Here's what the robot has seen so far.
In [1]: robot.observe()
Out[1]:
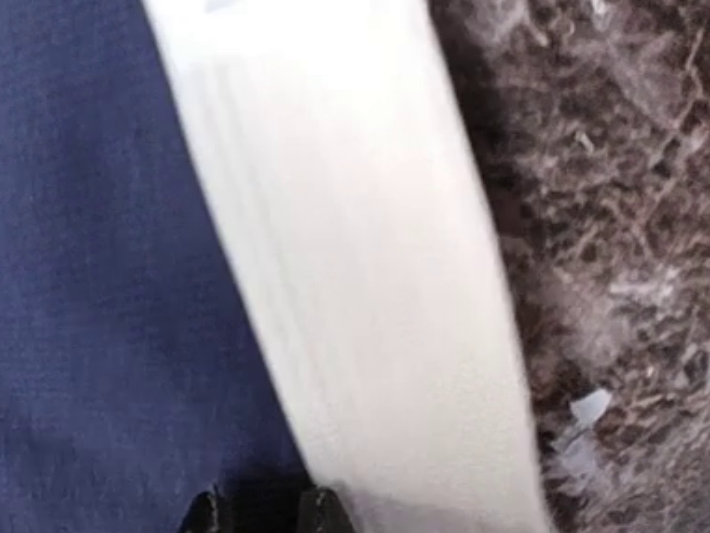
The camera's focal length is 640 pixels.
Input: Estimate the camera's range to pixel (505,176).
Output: 8.2 centimeters
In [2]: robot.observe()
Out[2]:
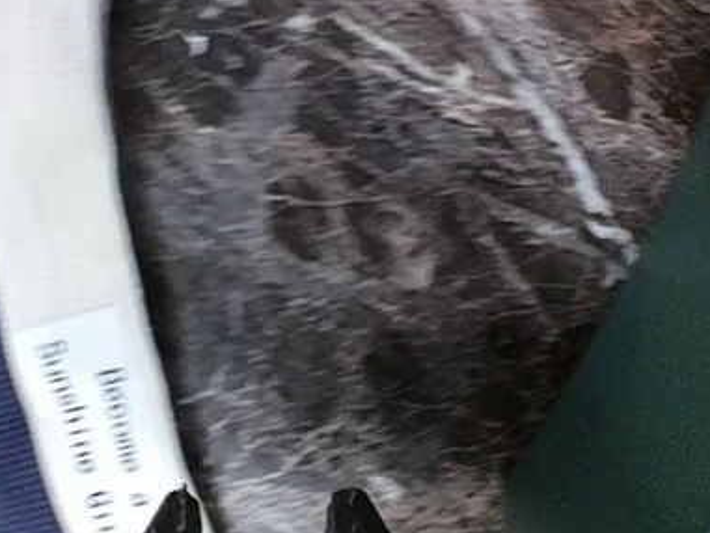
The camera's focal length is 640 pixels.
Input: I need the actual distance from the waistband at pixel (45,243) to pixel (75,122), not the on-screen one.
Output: 2.8 centimeters
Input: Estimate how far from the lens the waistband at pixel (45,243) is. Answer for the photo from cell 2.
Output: 13.0 centimeters
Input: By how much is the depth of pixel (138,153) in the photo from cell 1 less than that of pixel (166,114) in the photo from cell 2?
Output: 5.2 centimeters
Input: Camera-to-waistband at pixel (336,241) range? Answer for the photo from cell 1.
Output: 8.3 centimeters
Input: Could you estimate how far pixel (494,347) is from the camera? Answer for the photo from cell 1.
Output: 8.4 centimeters
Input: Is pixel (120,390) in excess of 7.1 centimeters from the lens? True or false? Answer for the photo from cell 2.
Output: True
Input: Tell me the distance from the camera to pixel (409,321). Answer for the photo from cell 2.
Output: 14.5 centimeters
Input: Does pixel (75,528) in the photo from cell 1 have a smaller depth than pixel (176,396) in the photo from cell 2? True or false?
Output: True
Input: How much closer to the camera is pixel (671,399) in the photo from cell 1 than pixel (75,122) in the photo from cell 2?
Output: 4.1 centimeters
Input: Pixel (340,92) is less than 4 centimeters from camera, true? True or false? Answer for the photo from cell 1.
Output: False
